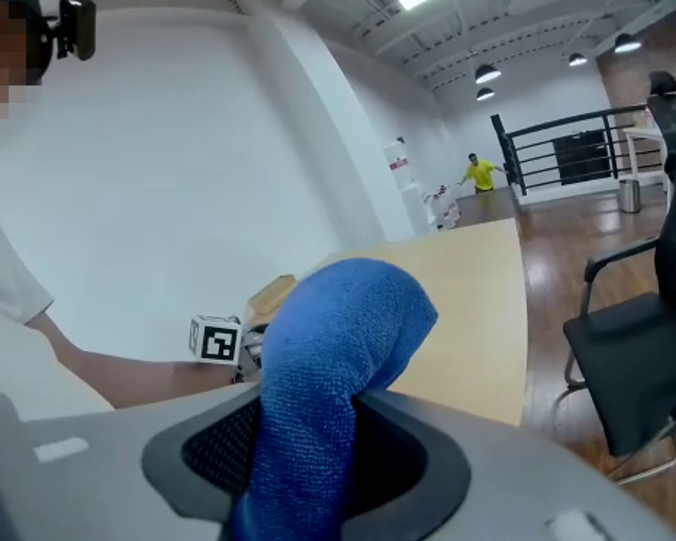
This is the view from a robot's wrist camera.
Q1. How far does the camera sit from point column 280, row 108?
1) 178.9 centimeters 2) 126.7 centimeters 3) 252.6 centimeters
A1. 2)

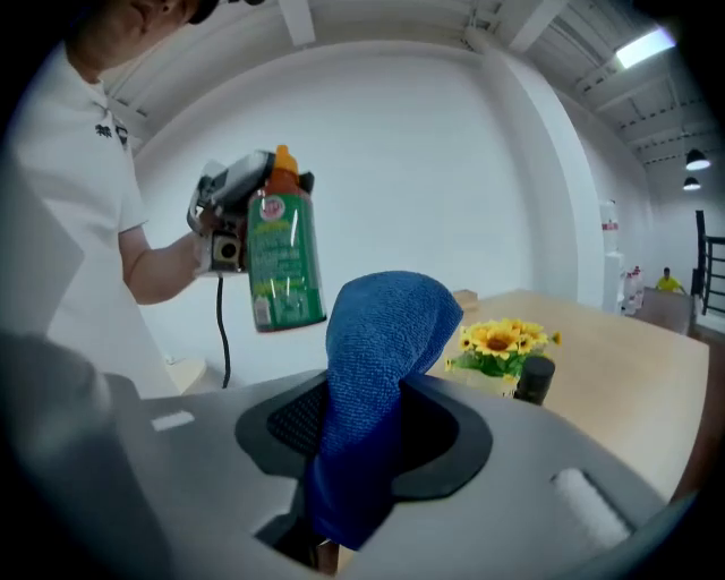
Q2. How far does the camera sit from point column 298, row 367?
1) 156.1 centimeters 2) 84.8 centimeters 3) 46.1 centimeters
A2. 2)

